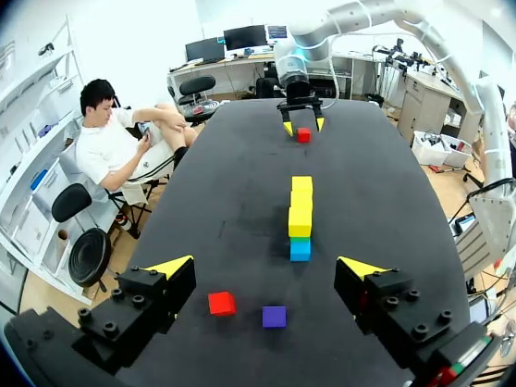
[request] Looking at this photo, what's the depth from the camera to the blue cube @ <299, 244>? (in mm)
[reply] approx. 284mm
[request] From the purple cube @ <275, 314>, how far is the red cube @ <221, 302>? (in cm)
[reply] approx. 7.6cm
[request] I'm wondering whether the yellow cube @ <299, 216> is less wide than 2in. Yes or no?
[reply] yes
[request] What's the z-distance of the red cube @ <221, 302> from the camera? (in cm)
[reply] approx. 23.5cm
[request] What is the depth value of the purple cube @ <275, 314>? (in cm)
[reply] approx. 21.8cm
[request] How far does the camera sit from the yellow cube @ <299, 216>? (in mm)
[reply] approx. 254mm
